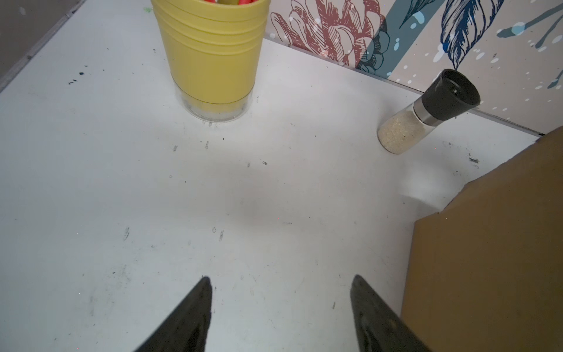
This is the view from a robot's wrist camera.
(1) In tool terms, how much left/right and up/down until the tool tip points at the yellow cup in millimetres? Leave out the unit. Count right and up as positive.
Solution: (-58, 111)
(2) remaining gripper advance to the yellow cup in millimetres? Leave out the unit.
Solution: 149
